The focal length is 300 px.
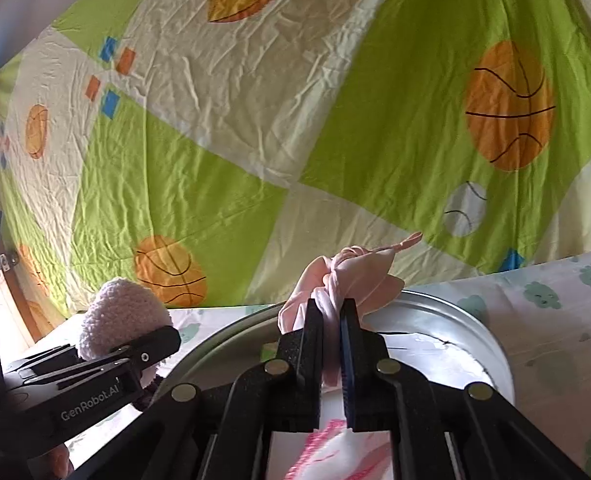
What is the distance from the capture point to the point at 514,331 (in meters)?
0.24

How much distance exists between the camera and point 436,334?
0.25 m

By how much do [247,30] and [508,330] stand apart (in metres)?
0.46

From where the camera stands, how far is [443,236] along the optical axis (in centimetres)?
35.6

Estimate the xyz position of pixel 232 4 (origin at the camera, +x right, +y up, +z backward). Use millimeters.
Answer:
(-91, 302, -294)

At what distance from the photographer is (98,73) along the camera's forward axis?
0.37 meters

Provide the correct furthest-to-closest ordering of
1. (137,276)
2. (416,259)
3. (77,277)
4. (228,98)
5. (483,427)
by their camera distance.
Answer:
1. (77,277)
2. (137,276)
3. (416,259)
4. (228,98)
5. (483,427)

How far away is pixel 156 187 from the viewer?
0.41m

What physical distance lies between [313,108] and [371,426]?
1.073 feet

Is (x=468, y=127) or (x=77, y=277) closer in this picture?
(x=468, y=127)

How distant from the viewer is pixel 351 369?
0.263ft

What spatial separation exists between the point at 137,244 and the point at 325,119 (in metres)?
0.36

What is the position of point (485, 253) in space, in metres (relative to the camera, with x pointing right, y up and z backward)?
(0.254, -0.020, -0.345)

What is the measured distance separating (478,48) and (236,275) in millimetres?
468

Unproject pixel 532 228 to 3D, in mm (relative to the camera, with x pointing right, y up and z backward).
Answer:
(315, 14, -310)

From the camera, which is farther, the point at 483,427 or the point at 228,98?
the point at 228,98

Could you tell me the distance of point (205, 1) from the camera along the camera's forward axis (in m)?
0.30

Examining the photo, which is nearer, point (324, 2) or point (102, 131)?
point (324, 2)

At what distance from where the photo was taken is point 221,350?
28.9 centimetres

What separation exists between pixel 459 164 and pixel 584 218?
222 mm

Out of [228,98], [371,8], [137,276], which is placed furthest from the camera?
[137,276]

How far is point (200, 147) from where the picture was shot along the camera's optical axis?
1.213 ft

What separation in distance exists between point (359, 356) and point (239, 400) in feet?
0.13
